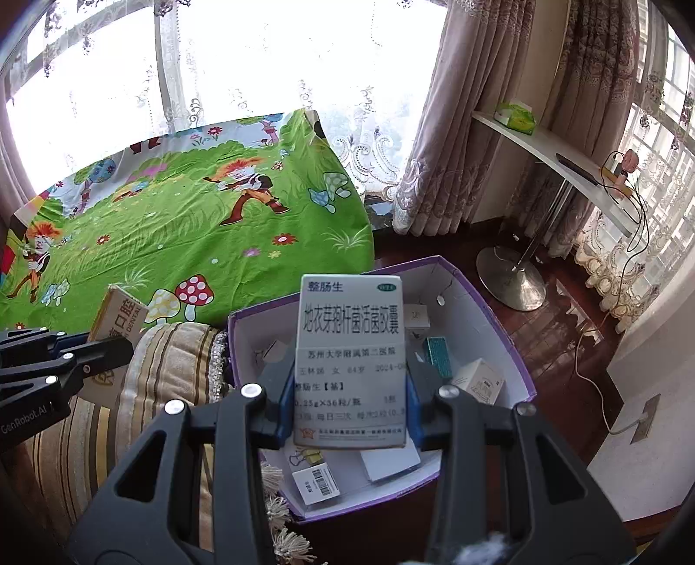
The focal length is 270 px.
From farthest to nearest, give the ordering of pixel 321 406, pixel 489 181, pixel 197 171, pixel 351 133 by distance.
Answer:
pixel 489 181 > pixel 351 133 > pixel 197 171 > pixel 321 406

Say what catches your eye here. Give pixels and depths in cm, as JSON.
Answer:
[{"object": "dark wood floor", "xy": [560, 304], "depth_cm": 119.4}, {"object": "bright green sheet", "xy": [182, 243], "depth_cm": 36.9}, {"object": "white medicine carton", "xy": [351, 360], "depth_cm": 9.1}, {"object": "purple box", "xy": [499, 333], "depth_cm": 30.0}]

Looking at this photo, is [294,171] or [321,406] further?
[294,171]

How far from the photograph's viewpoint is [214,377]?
21.5 centimetres

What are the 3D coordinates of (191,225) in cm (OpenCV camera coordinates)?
(-27.7, -7.7, 39.8)

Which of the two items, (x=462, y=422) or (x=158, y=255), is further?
(x=158, y=255)

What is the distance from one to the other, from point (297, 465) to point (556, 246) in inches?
62.82

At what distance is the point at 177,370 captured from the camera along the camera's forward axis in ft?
0.610

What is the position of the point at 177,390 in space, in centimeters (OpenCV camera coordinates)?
(-14.2, 9.8, 16.8)

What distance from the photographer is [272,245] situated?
1.239 ft

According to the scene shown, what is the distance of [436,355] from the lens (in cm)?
36.2

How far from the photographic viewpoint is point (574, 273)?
1.186 metres

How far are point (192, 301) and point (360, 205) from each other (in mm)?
287

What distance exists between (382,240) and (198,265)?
1007 millimetres

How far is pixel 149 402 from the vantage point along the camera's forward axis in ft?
0.462

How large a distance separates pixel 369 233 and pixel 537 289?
1214 mm

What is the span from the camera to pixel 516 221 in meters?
1.411

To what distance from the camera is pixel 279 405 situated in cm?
7.3
